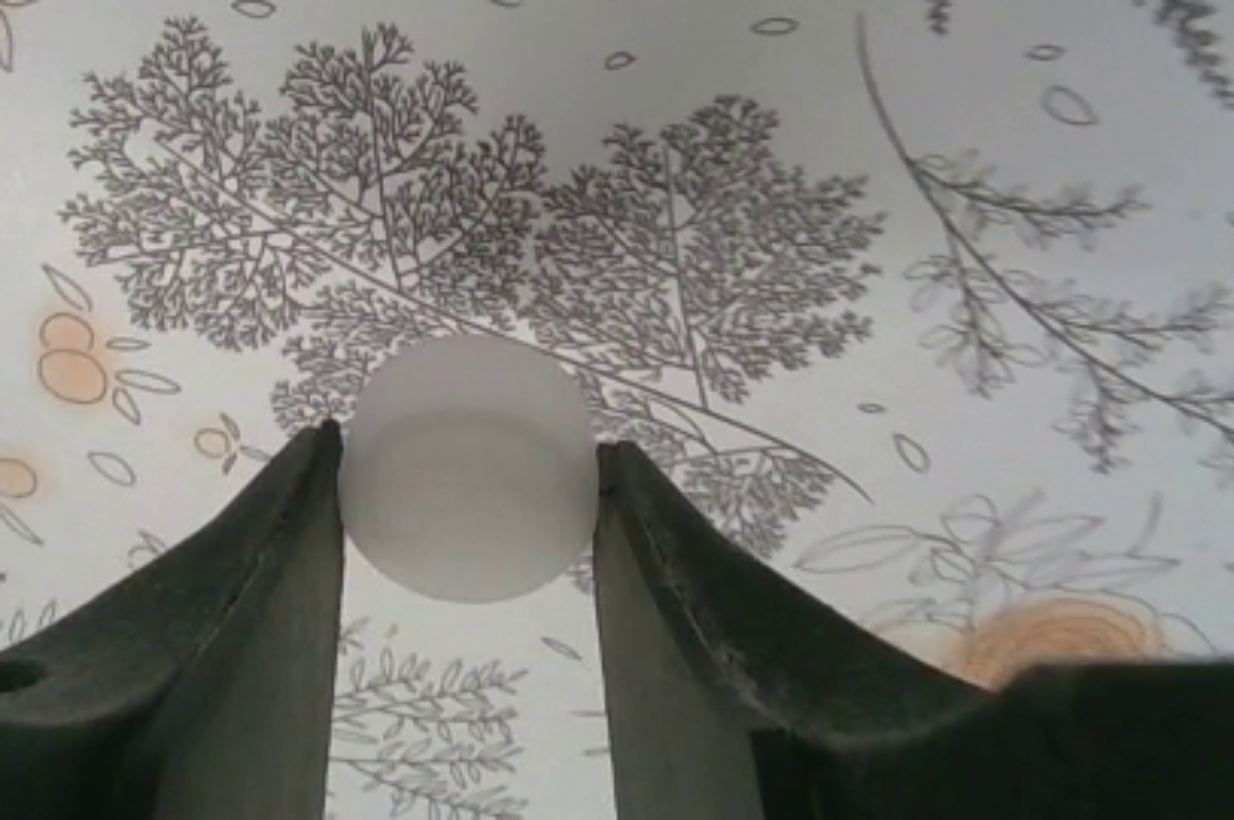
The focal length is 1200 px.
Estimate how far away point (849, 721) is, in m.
0.064
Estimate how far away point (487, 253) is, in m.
0.179
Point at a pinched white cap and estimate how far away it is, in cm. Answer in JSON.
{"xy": [469, 466], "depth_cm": 13.4}
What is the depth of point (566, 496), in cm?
13.7
